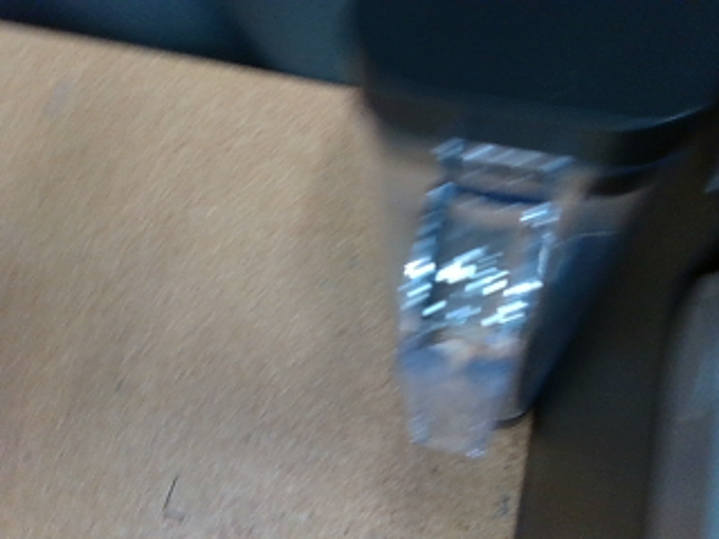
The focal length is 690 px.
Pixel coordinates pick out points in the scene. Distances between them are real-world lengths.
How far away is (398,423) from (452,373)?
10.23 inches

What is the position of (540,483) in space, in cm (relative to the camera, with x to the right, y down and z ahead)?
(7.8, 9.9, 31.7)

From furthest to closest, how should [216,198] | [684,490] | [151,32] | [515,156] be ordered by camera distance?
[151,32], [216,198], [515,156], [684,490]

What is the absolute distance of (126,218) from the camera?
0.484m

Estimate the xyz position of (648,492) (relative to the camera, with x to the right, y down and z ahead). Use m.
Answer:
(0.057, 0.046, 0.144)

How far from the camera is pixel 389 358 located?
1.411 ft

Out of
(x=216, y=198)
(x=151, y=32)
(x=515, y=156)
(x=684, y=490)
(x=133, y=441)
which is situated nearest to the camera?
(x=684, y=490)

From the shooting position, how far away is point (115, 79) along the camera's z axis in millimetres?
533

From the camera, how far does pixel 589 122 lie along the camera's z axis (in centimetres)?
13.1

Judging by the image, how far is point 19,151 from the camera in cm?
51.4

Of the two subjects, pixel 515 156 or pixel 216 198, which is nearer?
pixel 515 156

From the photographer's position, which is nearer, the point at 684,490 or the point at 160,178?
the point at 684,490

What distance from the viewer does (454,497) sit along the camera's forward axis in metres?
0.395

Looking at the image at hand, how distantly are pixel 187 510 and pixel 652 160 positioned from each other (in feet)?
1.155

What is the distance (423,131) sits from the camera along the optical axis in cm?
14.6

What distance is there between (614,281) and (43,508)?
1.191 feet

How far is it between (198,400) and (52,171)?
21.1cm

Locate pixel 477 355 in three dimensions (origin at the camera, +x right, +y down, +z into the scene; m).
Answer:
(0.025, 0.020, 0.159)

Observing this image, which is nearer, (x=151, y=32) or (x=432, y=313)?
(x=432, y=313)

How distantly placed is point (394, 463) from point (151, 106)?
0.318 meters

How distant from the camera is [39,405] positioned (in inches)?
17.21

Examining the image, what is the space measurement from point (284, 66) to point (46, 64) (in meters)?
0.191

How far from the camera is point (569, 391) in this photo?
27.3 cm
